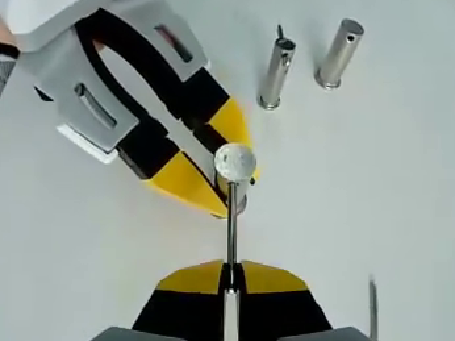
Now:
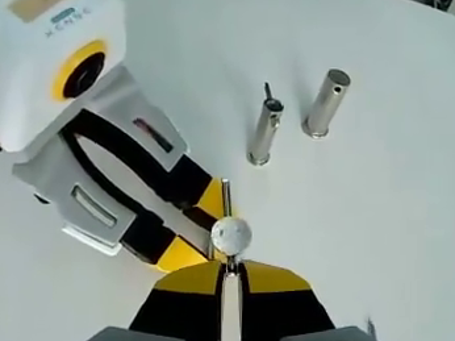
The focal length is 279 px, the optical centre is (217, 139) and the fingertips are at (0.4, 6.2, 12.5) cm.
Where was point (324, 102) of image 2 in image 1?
[336, 54]
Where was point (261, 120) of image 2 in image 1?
[272, 61]
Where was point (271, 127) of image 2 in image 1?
[282, 66]
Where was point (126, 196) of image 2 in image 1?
[132, 100]
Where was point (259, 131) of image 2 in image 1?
[270, 72]
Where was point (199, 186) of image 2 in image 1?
[213, 104]
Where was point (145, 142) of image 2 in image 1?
[163, 49]
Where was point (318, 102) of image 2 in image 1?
[331, 54]
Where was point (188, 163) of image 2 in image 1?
[206, 77]
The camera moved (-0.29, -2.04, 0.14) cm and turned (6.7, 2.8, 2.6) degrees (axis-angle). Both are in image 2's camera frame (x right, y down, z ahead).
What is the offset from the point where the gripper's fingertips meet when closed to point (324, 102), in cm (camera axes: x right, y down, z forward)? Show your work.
Match in image 1: (336, 54)
Lens distortion: too large to triangulate
Depth: about 20.6 cm
Right of the camera: about 8.4 cm
Down from the camera: about -2.9 cm
From the fingertips = (right, down, depth) - fingertips = (8.4, -2.9, 20.6) - (0.4, 6.2, 12.5) = (8.0, -9.1, 8.1) cm
Would the fingertips close on that exact spot? no
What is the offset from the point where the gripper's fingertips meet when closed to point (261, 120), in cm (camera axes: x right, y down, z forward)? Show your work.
Match in image 1: (272, 61)
Lens distortion: too large to triangulate
Depth: about 18.1 cm
Right of the camera = (x - centre x) * depth / focal length = (261 - 217) * 18.1 / 279 = 2.9 cm
Down from the camera = (y - centre y) * depth / focal length = (120 - 139) * 18.1 / 279 = -1.2 cm
From the fingertips = (right, down, depth) - fingertips = (2.9, -1.2, 18.1) - (0.4, 6.2, 12.5) = (2.5, -7.4, 5.6) cm
Would the fingertips close on that exact spot? no
